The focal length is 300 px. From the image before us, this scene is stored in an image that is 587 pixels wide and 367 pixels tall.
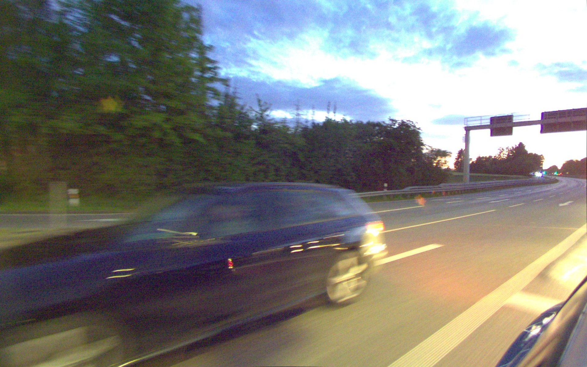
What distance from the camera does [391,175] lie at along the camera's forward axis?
30008 millimetres

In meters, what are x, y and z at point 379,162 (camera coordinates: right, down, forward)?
(8.64, -1.62, 29.10)

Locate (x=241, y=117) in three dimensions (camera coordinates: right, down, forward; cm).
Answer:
(-410, -516, 2597)

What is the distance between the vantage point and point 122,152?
19.9 m

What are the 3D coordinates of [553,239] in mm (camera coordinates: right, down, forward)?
(6578, 1410, 7559)

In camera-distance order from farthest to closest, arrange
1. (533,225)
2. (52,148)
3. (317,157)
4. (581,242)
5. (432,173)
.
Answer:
(432,173), (317,157), (52,148), (533,225), (581,242)

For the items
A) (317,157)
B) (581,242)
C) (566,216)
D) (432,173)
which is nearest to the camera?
(581,242)

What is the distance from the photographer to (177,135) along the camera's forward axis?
1977 cm

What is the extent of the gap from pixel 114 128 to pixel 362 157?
19.9 m

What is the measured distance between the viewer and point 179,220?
389 centimetres

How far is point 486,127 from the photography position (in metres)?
35.4

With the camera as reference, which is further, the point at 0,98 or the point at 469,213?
the point at 0,98

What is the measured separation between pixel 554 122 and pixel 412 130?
1485 centimetres

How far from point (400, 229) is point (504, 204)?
1245 cm

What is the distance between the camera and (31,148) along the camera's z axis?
61.9 feet

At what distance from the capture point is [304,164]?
2530 centimetres

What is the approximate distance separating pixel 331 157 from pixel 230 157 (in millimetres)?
9267

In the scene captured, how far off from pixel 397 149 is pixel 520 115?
14.9m

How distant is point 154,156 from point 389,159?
71.7 ft

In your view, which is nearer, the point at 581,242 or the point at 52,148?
the point at 581,242

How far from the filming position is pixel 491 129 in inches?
1393

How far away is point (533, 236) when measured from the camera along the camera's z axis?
7.74m

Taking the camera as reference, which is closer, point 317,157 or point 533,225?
point 533,225
